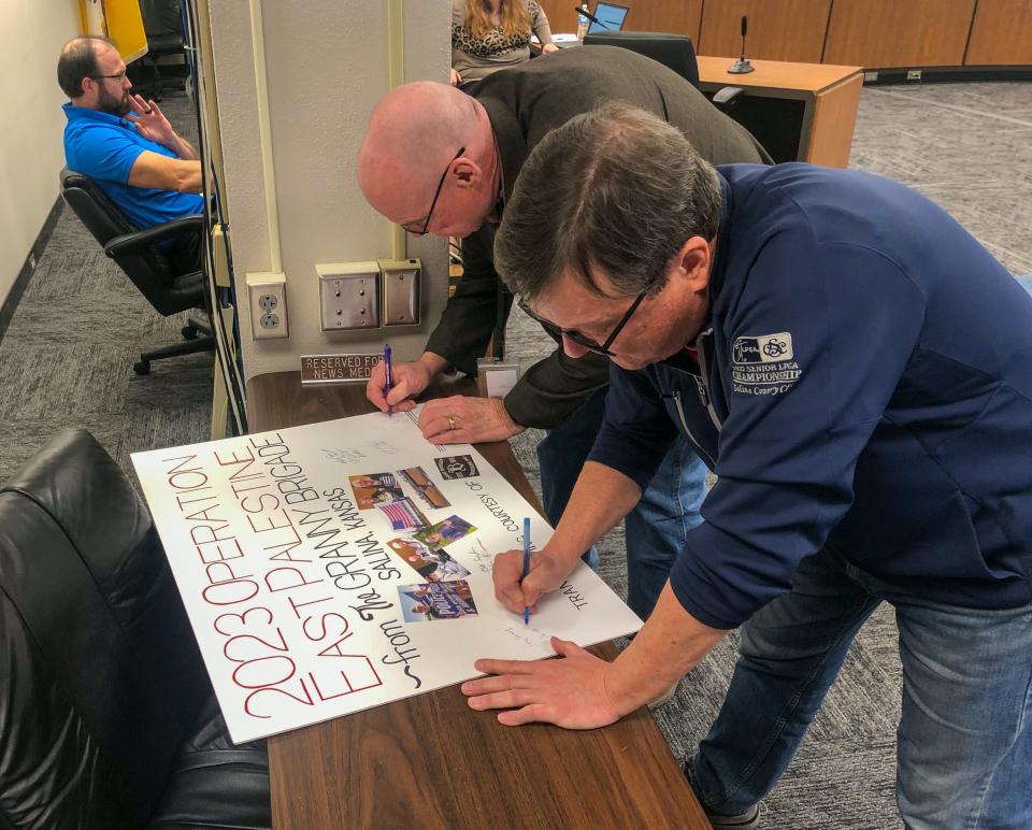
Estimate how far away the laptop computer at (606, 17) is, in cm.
506.2
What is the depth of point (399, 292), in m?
1.557
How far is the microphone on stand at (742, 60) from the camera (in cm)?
448.0
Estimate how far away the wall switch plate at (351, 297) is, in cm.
152.9
